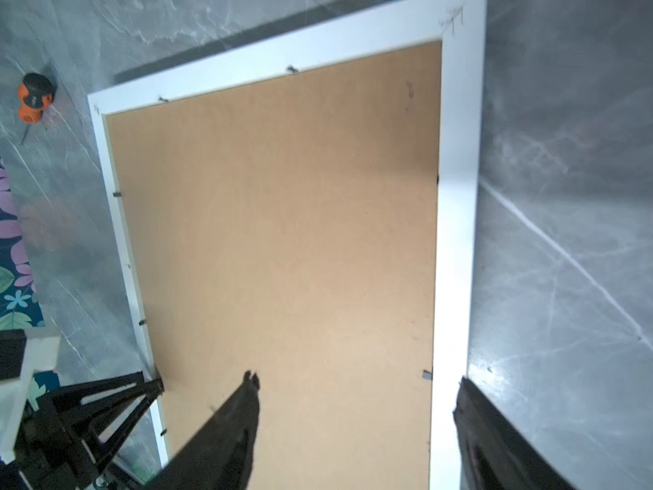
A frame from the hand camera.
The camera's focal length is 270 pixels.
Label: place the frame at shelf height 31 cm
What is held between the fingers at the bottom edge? Nothing appears to be held between them.
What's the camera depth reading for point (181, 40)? 0.240 m.
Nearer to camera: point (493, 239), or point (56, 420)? Point (493, 239).
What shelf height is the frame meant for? The frame is meant for a shelf height of 31 cm.
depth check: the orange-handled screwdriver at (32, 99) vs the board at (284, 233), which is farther The orange-handled screwdriver.
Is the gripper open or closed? The gripper is open, with its two fingers spread apart.
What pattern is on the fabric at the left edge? It has a floral pattern with flowers and leaves.
